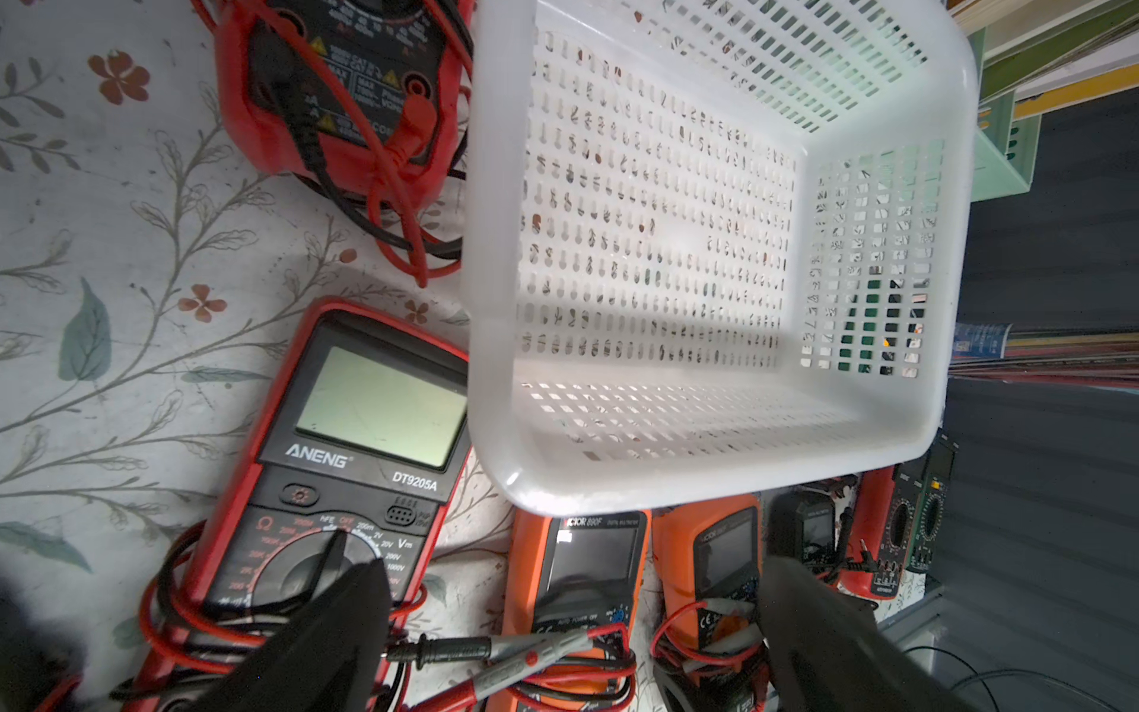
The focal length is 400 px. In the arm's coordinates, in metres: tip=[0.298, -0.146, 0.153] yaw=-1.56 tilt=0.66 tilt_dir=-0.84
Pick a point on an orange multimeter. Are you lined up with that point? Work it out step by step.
Orange multimeter: pixel (575, 572)
Spot straight below the gripper: (453, 459)
Offset right in the image ≈ 0.067 m
Offset up in the image ≈ -0.070 m
Image right, in the arm's axes = (cos(yaw), sin(yaw)) = (cos(-1.56), sin(-1.56)) = (0.011, -1.000)
Image up, in the arm's axes = (-sin(yaw), cos(yaw)) = (1.000, 0.011)
Move = offset right · image right + offset up · image up = 0.067 · (0.011, -1.000) + (-0.070) · (1.000, 0.011) = (-0.069, -0.068) m
Target = tip + move = (0.298, -0.146) + (-0.069, -0.068) = (0.229, -0.214) m
Length of the move = √((-0.069)² + (-0.068)²) = 0.097 m
Lined up (within 0.02 m)? 0.097 ≥ 0.02, so no
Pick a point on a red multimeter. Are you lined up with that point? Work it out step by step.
Red multimeter: pixel (341, 485)
Spot straight below the gripper: (453, 459)
Offset right in the image ≈ -0.045 m
Offset up in the image ≈ -0.003 m
Image right, in the arm's axes = (cos(yaw), sin(yaw)) = (cos(-1.56), sin(-1.56)) = (0.011, -1.000)
Image up, in the arm's axes = (-sin(yaw), cos(yaw)) = (1.000, 0.011)
Move = offset right · image right + offset up · image up = -0.045 · (0.011, -1.000) + (-0.003) · (1.000, 0.011) = (-0.003, 0.045) m
Target = tip + move = (0.298, -0.146) + (-0.003, 0.045) = (0.295, -0.101) m
Length of the move = √((-0.003)² + 0.045²) = 0.045 m
Lined up (within 0.02 m)? 0.045 ≥ 0.02, so no
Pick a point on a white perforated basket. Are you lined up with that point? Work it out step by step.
White perforated basket: pixel (721, 171)
Spot straight below the gripper: (453, 459)
Offset right in the image ≈ 0.207 m
Offset up in the image ≈ 0.169 m
Image right, in the arm's axes = (cos(yaw), sin(yaw)) = (cos(-1.56), sin(-1.56)) = (0.011, -1.000)
Image up, in the arm's axes = (-sin(yaw), cos(yaw)) = (1.000, 0.011)
Move = offset right · image right + offset up · image up = 0.207 · (0.011, -1.000) + 0.169 · (1.000, 0.011) = (0.171, -0.205) m
Target = tip + move = (0.298, -0.146) + (0.171, -0.205) = (0.469, -0.351) m
Length of the move = √(0.171² + (-0.205)²) = 0.267 m
Lined up (within 0.02 m)? 0.267 ≥ 0.02, so no
